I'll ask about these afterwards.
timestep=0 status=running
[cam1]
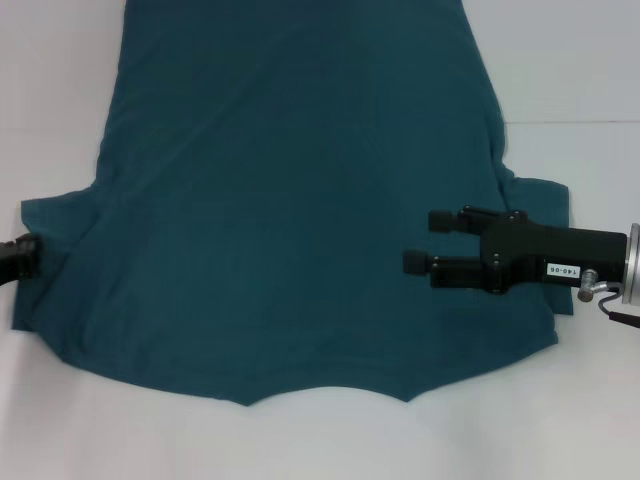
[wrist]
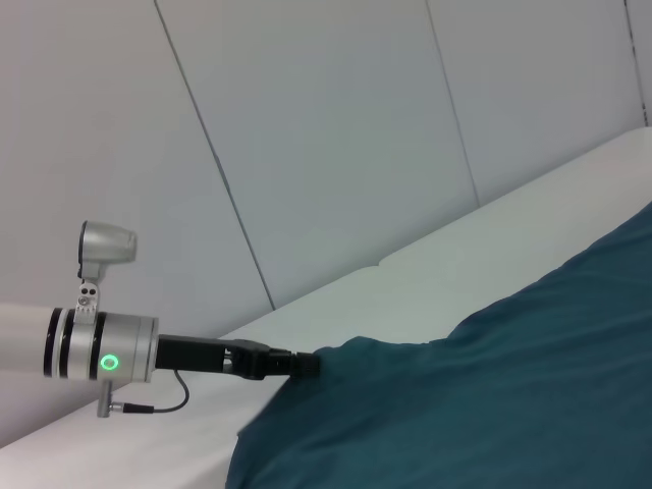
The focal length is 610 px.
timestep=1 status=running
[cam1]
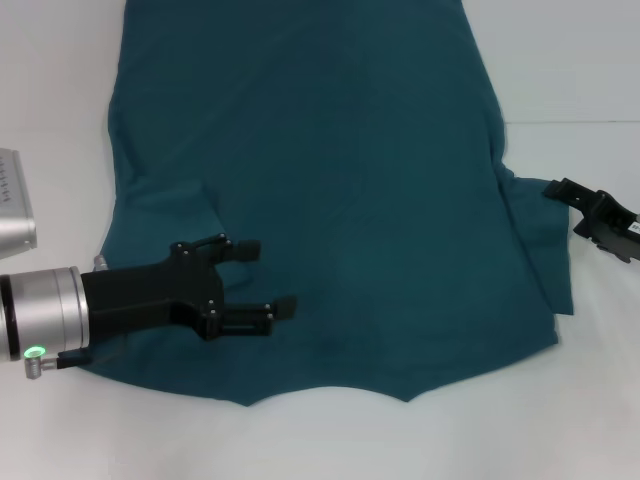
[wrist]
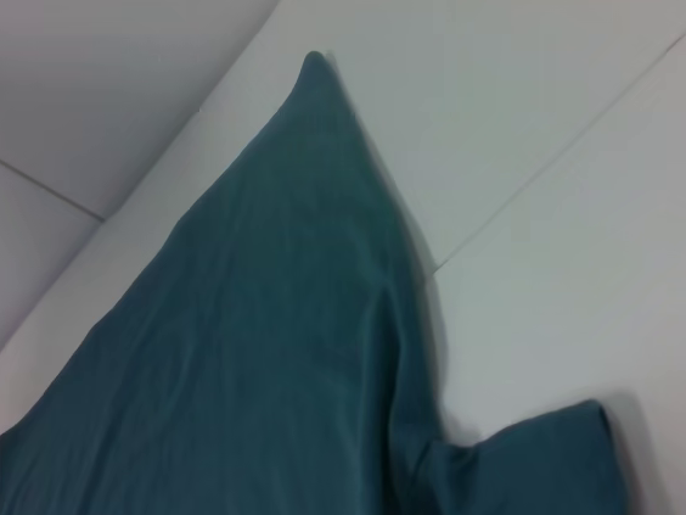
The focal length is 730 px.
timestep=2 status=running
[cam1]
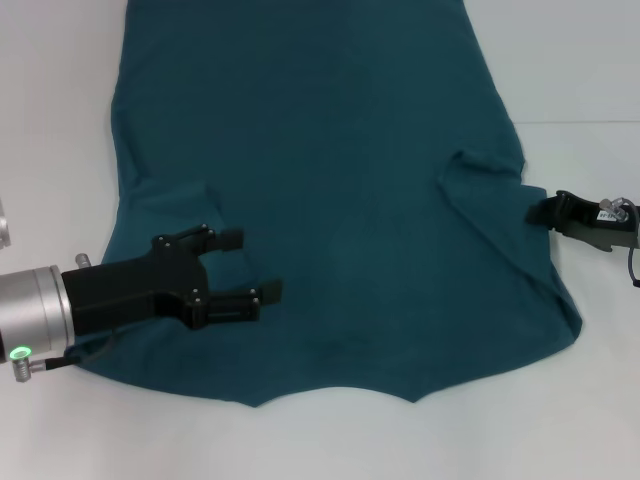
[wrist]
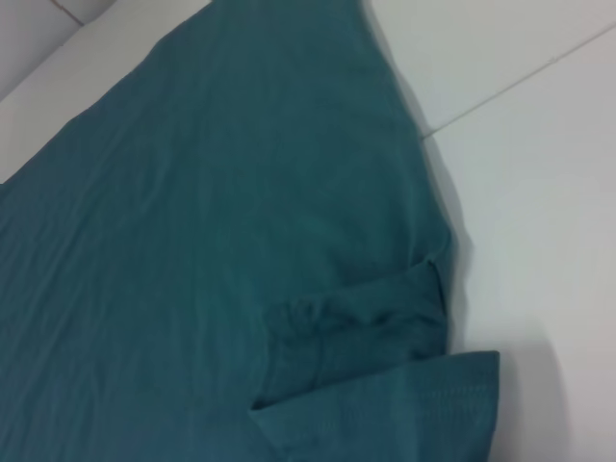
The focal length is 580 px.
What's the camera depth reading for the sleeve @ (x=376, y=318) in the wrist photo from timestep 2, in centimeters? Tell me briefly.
Somewhere near 25.5 cm.
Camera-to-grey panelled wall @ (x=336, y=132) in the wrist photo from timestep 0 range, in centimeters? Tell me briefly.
Maybe 90.4 cm.
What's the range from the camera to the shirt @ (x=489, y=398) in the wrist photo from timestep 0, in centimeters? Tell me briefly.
Looks like 49.8 cm.
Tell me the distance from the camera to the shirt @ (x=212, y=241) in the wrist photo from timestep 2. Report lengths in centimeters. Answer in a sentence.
The depth is 38.5 cm.
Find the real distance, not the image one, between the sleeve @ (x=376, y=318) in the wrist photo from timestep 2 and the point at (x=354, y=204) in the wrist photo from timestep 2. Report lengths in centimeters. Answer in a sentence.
They're about 7.9 cm apart.
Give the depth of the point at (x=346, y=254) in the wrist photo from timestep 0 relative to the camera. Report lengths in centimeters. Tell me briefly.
94.8 cm.
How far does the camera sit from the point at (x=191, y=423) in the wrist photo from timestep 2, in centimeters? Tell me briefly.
Roughly 31.0 cm from the viewpoint.
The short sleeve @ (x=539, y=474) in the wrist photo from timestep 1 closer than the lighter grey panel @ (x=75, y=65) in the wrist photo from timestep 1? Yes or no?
Yes
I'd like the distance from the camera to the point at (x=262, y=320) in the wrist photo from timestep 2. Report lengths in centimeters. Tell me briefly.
Depth: 31.0 cm.
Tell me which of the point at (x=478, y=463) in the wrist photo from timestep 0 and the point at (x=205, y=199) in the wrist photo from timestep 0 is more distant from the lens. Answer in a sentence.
The point at (x=205, y=199) in the wrist photo from timestep 0 is further.
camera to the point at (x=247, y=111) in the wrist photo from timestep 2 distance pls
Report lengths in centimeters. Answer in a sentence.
It's about 43.7 cm away.
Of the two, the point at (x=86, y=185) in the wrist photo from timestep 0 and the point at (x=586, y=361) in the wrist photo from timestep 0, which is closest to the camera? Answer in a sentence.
The point at (x=586, y=361) in the wrist photo from timestep 0 is the nearer one.
